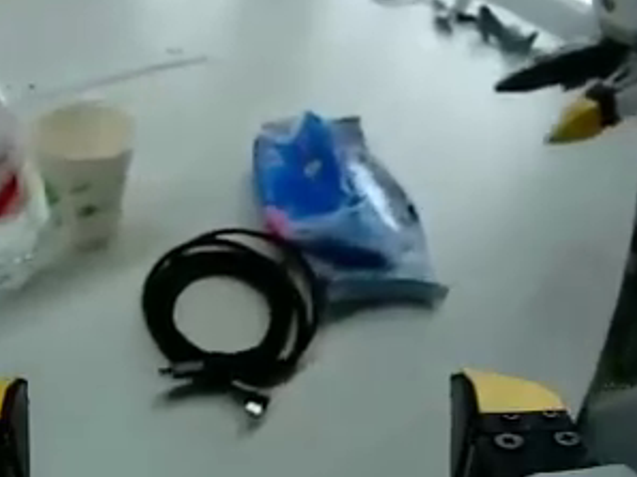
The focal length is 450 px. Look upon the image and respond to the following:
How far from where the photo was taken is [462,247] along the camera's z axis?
398 mm

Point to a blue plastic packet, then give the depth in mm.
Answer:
(340, 206), 318 mm

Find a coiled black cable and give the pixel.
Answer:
[229, 306]

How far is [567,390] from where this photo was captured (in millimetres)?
308

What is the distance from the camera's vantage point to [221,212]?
35.1 cm

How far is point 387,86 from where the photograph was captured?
2.032 ft

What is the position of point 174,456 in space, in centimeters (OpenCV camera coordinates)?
(-6.9, 11.7, 21.1)

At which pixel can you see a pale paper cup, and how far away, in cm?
[82, 167], 23.6 cm

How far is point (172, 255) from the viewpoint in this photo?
11.78 inches

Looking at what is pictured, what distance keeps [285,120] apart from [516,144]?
1.153 feet

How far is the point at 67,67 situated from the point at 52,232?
0.29 meters

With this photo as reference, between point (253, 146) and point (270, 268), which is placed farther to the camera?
point (253, 146)

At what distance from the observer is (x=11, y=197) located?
0.672ft

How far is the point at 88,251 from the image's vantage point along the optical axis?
0.29m

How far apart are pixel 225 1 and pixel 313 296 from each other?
702 mm

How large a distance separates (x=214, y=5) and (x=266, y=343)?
2.266 feet

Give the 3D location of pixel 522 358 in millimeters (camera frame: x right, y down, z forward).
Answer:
(162, 95, 323)

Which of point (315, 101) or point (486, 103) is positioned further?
point (486, 103)

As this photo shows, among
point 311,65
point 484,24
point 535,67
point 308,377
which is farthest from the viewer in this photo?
point 484,24

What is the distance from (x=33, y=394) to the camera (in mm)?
206
